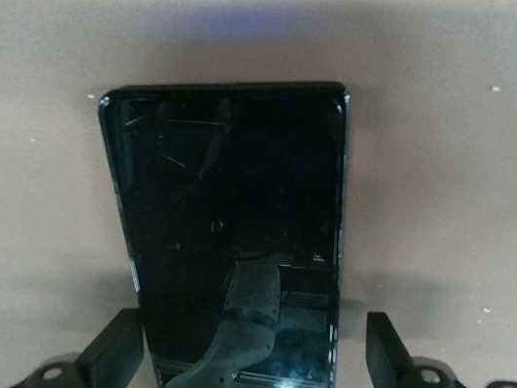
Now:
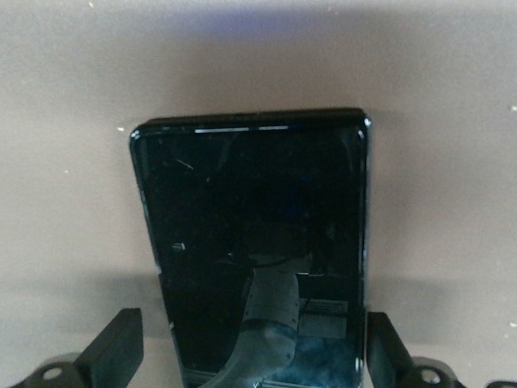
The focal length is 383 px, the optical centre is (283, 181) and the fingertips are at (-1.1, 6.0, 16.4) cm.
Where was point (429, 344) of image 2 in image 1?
[414, 338]
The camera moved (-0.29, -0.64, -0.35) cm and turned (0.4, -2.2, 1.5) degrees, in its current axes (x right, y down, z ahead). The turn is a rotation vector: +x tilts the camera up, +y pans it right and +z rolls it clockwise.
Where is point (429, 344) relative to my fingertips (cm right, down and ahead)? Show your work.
In image 1: (414, 338)
Lens distortion: small
Without the rotation = (414, 338) rotated by (-0.4, 2.2, -1.5) degrees = (435, 340)
Parallax in x = 435 − 429 = 6 px, too small to triangulate
Depth by eye ≈ 15.3 cm
Right of the camera = (x − centre x) × depth / focal length = (429 − 283) × 15.3 / 383 = 5.8 cm
Down from the camera = (y − centre y) × depth / focal length = (344 − 181) × 15.3 / 383 = 6.5 cm
Offset = (right, down, depth) − fingertips = (5.8, 6.5, 15.3) − (-1.1, 6.0, 16.4) = (6.9, 0.5, -1.1) cm
If I closed now, would that point be between the fingertips? no
